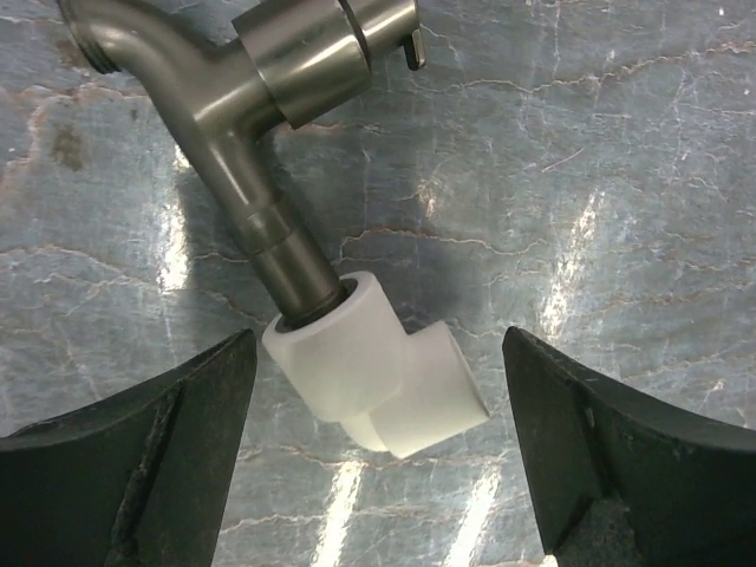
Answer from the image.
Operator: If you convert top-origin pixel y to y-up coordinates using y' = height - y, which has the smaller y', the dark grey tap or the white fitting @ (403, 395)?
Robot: The white fitting.
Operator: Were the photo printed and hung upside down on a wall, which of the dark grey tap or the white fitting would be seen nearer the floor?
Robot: The dark grey tap.
